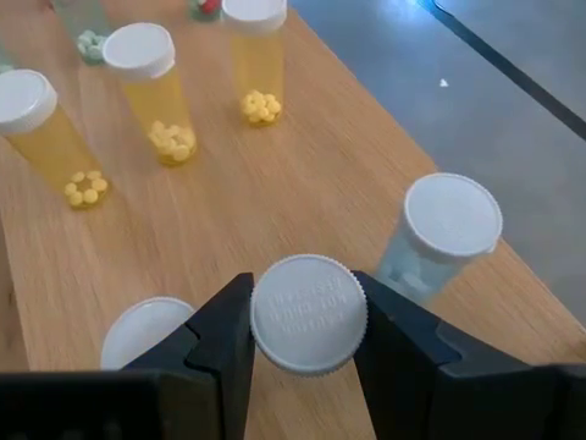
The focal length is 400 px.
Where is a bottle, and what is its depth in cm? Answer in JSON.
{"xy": [141, 61], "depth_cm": 14.5}
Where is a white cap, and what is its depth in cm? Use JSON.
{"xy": [309, 303], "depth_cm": 8.6}
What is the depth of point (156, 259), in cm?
17.3
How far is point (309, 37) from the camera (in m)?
0.241
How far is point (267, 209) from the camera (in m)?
0.184
